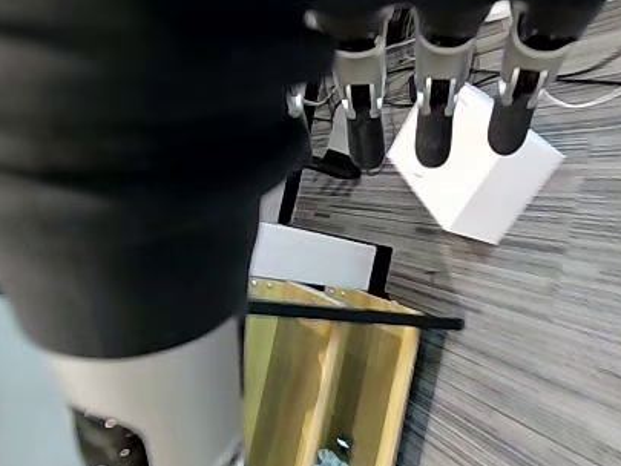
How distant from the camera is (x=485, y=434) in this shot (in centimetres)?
76.7

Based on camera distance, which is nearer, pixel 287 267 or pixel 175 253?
pixel 175 253

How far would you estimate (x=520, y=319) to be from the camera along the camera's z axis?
2.461ft

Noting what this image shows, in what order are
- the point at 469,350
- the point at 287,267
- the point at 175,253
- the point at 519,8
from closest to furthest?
the point at 175,253 → the point at 519,8 → the point at 469,350 → the point at 287,267

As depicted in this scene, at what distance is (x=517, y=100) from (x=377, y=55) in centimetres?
4.9

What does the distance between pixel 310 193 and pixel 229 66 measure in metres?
1.415

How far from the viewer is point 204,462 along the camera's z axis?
0.070m

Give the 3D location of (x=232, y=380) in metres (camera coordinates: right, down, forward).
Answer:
(-0.011, 0.022, 0.071)

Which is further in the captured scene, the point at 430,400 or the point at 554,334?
the point at 430,400

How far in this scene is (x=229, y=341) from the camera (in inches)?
2.65

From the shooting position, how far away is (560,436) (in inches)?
25.83

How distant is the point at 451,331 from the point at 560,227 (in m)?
0.279

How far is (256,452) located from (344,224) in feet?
2.003

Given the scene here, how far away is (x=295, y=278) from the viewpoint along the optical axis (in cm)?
99.1

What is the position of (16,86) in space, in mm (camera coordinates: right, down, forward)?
(-26, -13, 45)

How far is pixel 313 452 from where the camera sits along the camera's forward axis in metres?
0.758

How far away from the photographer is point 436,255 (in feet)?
3.097

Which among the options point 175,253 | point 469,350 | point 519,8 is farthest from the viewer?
point 469,350

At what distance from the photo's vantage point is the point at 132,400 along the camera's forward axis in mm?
62

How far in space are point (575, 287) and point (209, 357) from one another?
74.5 centimetres

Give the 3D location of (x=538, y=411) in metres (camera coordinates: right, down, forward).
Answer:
(0.355, 0.276, 0.693)

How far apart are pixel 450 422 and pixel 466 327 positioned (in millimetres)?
177
